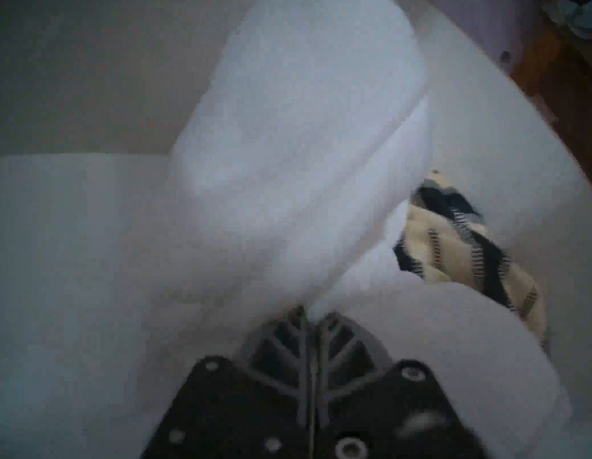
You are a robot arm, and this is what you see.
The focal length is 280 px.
**Question:** When you look at this picture and think about how far things are from the camera, which would you say is nearer, the spot at (571, 166) or the spot at (108, 124)? Tell me briefly.
**Answer:** The spot at (571, 166), by the look of it.

**Question:** Tell me if the spot at (53, 171) is nearer to the camera than 20cm.
**Answer:** No.

**Question:** Pick the nearer of the spot at (58, 257) and the spot at (557, 220). Tell me briefly.
**Answer:** The spot at (557, 220) is closer to the camera.

**Question:** Range to the spot at (56, 244)? Give it in cm. Tell me briefly.
**Answer:** It's about 42.8cm away.

**Question:** Estimate how far from the lens the spot at (91, 257) is. Give it in cm. Tell me briefly.
**Answer:** The depth is 44.9cm.

**Question:** How far off is the spot at (108, 124) from the spot at (91, 257)? Give it in cm. Tell me briefly.
**Answer:** 25.5cm or so.

